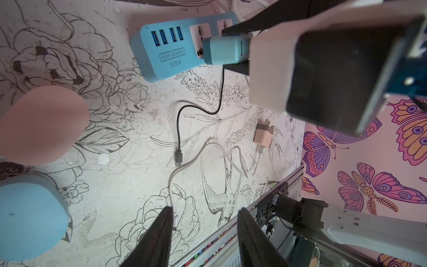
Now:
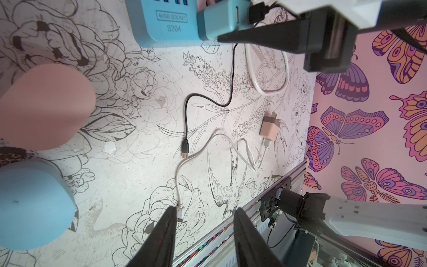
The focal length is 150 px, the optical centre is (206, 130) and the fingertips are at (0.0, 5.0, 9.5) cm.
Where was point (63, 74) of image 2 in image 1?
[58, 94]
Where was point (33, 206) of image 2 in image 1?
[29, 218]
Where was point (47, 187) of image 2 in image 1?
[42, 199]
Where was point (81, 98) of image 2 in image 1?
[76, 115]
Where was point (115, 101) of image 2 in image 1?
[108, 115]
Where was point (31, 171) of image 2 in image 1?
[27, 185]
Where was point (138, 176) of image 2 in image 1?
[132, 186]
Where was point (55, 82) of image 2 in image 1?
[52, 102]
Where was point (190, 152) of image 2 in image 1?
[183, 161]
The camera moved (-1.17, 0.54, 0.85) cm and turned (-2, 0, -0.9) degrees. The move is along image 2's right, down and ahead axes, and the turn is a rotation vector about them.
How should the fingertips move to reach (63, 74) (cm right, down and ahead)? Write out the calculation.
Match in image 1: (58, 94)
Lens distortion: small
With the camera's turn undone = (58, 94) rotated by (2, 0, 0.9) degrees = (57, 86)
Shift in y = 86 - 74 = 12 px
Pixels from centre = 86 - 130 = -44 px
Depth = (focal length * move down - pixels from centre * move ahead) / shift = (150 * 0.54 - (-44) * 0.85) / 12 = (81 - (-37.4)) / 12 = 118.4 / 12 = 9.9 cm
Right of the camera ≈ -9.5 cm
Down from the camera ≈ -3.5 cm
From the fingertips = (right, down, depth) - fingertips = (-9.5, -3.5, 9.9) - (0.0, 5.0, 9.5) = (-9.5, -8.5, 0.4) cm
Between the fingers? no
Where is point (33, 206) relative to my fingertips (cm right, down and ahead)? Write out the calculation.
Match in image 1: (29, 218)
Lens distortion: small
With the camera's turn undone = (29, 218) rotated by (2, 0, 0.9) degrees = (31, 208)
Shift in x = 31 - 33 = -2 px, too small to triangulate
Depth by eye ≈ 10.3 cm
Right of the camera ≈ -11.9 cm
Down from the camera ≈ 4.9 cm
From the fingertips = (right, down, depth) - fingertips = (-11.9, 4.9, 10.3) - (0.0, 5.0, 9.5) = (-11.9, -0.1, 0.8) cm
Between the fingers? no
